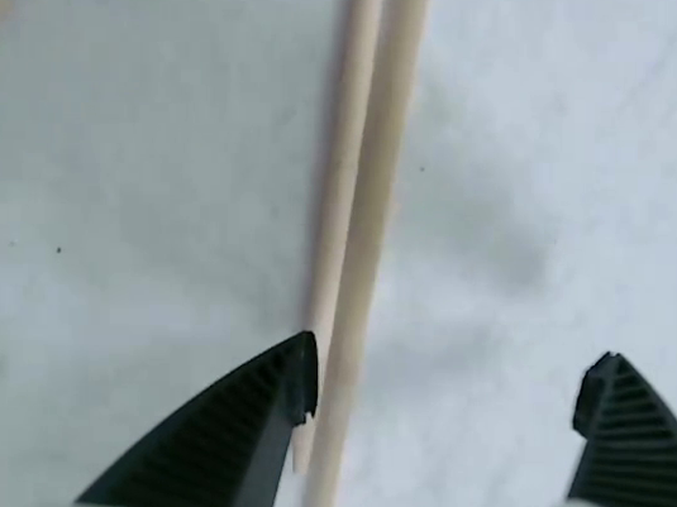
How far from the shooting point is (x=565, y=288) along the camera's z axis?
0.160 m

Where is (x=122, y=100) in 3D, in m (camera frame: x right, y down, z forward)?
(-0.050, -0.035, 0.131)

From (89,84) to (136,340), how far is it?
0.212ft

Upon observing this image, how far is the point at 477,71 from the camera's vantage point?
13.9 centimetres

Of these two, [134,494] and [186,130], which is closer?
[134,494]

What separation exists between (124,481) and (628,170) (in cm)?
13.8

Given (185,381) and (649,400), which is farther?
(185,381)

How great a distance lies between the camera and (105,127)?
0.435ft

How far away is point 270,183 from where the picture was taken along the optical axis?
0.464ft

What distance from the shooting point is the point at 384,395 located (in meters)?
0.164

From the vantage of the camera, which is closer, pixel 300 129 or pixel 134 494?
pixel 134 494

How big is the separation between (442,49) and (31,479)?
0.514 feet

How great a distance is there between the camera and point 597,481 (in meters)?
0.085

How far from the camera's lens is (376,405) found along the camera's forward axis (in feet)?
0.540

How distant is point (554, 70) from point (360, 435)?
0.111 m

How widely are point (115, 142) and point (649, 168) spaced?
0.135m

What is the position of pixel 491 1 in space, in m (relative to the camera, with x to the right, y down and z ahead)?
(0.035, -0.058, 0.135)

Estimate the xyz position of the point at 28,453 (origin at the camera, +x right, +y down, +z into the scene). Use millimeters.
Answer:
(-84, 54, 154)

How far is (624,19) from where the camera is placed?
0.139 m

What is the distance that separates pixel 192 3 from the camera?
127 millimetres
